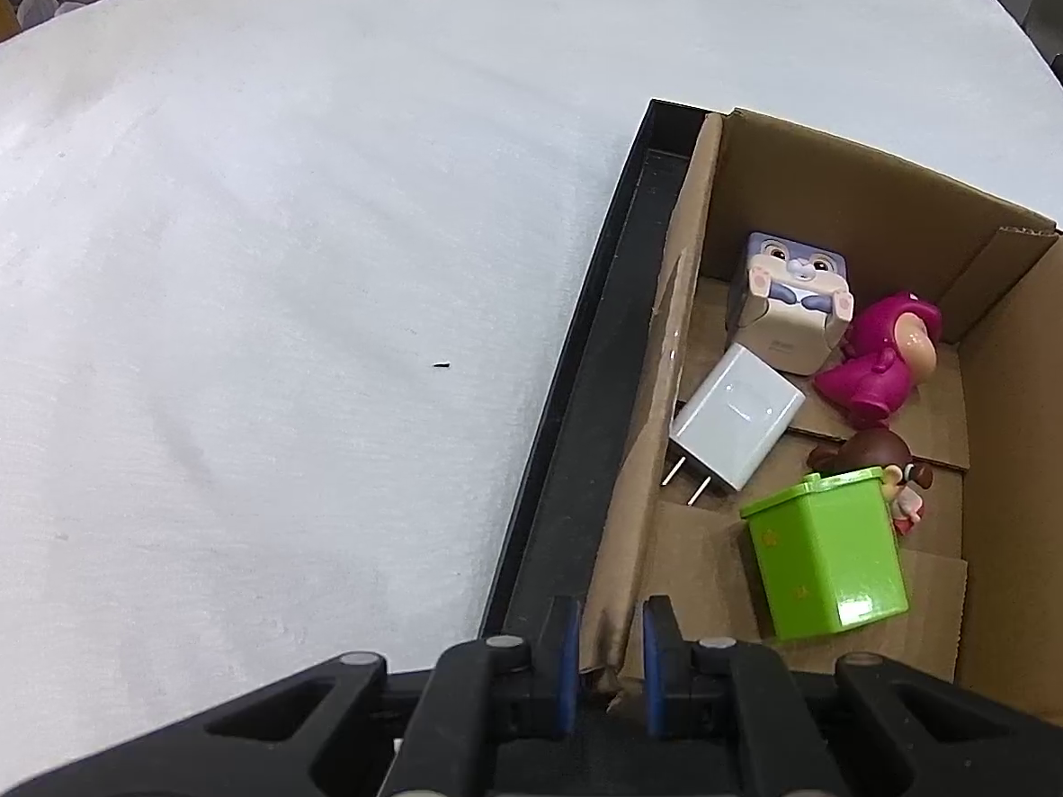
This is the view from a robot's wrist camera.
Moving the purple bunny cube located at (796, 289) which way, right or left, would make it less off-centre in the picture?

Left

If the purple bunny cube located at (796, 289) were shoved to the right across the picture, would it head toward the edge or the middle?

The edge

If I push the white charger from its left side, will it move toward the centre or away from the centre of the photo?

Away from the centre

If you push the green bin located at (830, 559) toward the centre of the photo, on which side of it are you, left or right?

Right

